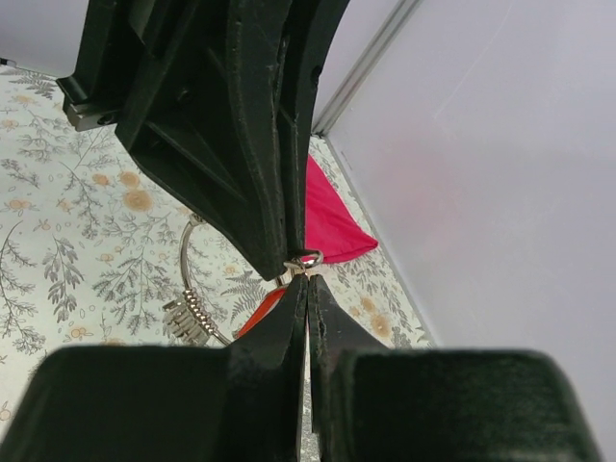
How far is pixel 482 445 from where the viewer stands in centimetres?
2.9

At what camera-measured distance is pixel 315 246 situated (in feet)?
2.132

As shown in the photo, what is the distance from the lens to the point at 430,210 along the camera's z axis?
73.1cm

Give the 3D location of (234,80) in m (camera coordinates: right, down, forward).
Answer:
(-0.022, -0.044, 0.106)

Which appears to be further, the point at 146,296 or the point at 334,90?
the point at 334,90

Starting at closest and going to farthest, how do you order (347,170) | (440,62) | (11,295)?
(11,295) → (440,62) → (347,170)

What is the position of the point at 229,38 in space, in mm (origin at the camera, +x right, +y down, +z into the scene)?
(-22, -52, 99)

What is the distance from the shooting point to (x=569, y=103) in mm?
549

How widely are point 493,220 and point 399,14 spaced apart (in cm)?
47.1

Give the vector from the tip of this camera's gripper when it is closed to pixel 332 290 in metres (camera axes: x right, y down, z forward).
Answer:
(0.036, 0.073, 0.484)

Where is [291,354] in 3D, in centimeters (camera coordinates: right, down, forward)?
(-0.4, 2.4, 7.5)

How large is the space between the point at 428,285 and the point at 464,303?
7.9 centimetres

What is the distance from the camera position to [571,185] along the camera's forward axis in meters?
0.546

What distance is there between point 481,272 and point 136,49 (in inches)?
25.39

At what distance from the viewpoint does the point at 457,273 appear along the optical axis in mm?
686

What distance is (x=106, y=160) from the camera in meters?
0.544

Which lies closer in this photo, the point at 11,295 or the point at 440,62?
the point at 11,295

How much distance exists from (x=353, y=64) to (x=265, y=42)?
2.733ft

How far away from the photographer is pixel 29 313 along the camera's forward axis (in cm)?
37.8

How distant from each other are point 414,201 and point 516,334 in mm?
304

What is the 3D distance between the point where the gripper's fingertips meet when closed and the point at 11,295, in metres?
0.384

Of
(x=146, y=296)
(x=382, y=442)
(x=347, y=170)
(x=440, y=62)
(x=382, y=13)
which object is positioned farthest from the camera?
(x=347, y=170)

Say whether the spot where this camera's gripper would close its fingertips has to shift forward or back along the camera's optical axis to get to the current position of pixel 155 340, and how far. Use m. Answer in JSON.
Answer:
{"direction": "forward", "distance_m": 0.280}

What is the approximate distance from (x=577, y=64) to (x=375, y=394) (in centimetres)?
69.0

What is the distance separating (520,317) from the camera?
0.599 m

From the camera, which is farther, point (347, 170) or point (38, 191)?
point (347, 170)

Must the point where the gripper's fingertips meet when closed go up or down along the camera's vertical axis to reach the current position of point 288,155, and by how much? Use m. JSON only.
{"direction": "up", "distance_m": 0.049}
